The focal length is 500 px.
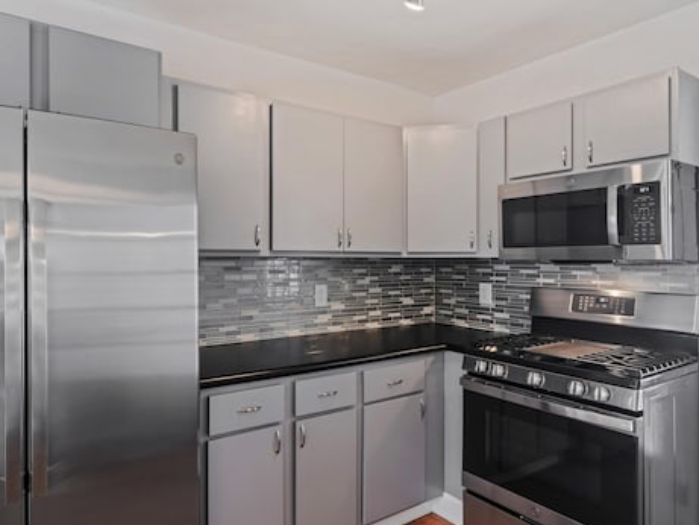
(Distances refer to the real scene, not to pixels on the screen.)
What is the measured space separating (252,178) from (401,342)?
1.19m

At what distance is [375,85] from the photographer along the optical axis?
3.20m

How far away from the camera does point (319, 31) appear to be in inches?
97.4

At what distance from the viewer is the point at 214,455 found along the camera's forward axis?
1.93 meters

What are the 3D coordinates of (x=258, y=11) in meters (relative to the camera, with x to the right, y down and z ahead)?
(-0.43, -1.16, 2.25)

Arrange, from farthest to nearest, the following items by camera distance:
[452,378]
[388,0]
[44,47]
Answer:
[452,378] → [388,0] → [44,47]

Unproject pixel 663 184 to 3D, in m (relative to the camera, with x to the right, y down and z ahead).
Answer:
(1.22, -0.31, 2.08)

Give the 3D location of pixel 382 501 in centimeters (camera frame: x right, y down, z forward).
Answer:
(15, 118, 250)

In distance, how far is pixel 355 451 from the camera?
2.39 metres

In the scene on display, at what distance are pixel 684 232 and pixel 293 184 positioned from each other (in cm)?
169

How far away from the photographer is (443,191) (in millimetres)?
2943

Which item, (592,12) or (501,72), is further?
(501,72)

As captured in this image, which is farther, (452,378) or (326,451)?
(452,378)

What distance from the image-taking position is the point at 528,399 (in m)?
2.26

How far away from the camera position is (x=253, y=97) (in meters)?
2.34

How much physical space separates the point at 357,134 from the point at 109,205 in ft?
5.12

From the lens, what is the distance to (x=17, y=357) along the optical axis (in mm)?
1337

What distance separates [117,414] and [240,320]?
1.14 m

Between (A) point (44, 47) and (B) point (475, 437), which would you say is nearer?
(A) point (44, 47)

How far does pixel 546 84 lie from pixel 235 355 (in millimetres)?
2262

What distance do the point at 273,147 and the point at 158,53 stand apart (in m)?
0.67

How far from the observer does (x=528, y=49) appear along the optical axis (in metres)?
2.77

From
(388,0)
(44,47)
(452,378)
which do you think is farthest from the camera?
(452,378)
